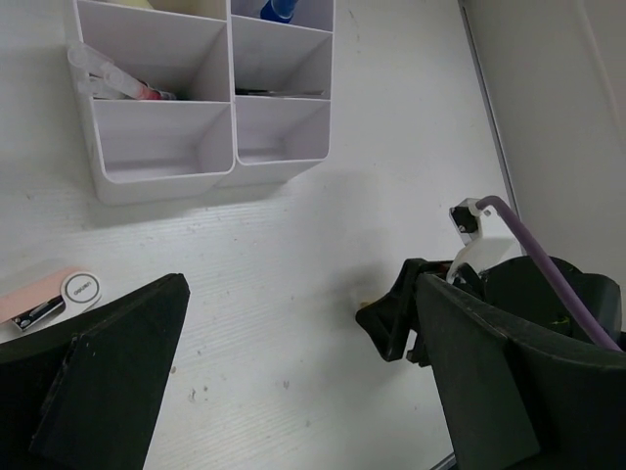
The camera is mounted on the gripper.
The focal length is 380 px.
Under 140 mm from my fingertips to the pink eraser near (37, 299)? No.
